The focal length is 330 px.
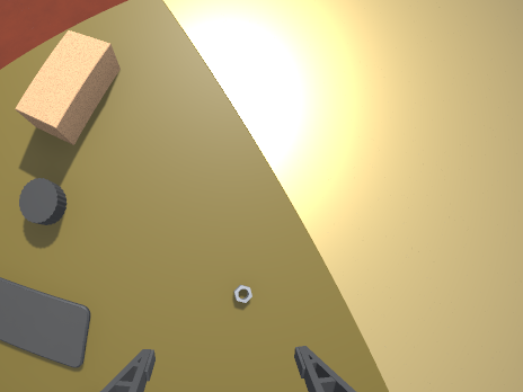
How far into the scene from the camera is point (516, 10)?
162.3 cm

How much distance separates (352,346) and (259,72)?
96.4cm

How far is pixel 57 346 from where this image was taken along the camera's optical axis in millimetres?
266

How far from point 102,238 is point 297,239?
20.2 centimetres

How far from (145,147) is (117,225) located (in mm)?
87

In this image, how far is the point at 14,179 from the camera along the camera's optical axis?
11.51 inches

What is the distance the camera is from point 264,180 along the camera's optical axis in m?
0.347

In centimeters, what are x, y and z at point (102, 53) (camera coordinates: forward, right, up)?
(28.3, -15.6, 14.6)

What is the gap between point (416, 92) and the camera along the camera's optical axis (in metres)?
1.216

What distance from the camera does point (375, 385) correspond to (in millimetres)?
332

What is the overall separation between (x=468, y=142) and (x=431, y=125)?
0.707 feet

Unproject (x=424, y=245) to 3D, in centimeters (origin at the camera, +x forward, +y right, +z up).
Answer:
(110.0, 60.0, -17.1)

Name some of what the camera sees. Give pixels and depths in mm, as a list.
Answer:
- box (69,86): 271 mm
- cap (42,201): 273 mm
- phone (32,320): 264 mm
- nut (248,295): 315 mm

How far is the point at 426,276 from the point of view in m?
1.082

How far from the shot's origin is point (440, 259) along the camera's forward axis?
1.105m
